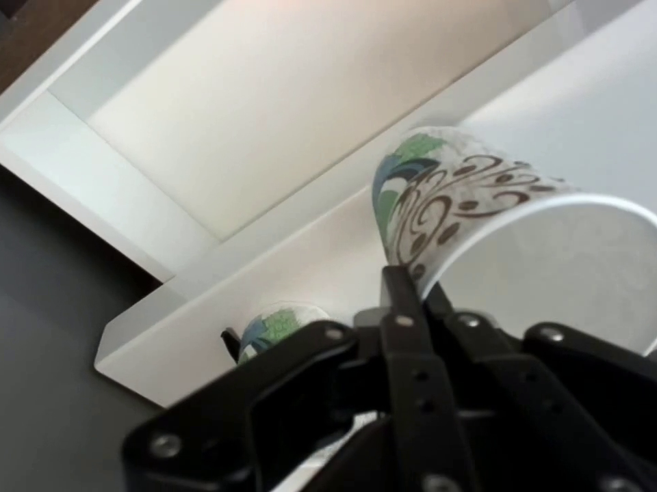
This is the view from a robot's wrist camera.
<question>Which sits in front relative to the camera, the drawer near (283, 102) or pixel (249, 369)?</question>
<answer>pixel (249, 369)</answer>
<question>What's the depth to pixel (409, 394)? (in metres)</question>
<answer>0.092 metres</answer>
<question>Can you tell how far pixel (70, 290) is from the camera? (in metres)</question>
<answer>0.356 metres</answer>
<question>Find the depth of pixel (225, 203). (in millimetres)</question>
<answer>436 millimetres</answer>
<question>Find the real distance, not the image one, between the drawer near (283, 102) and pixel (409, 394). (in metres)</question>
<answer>0.328 metres</answer>
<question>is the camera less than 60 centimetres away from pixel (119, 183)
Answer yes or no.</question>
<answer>yes</answer>
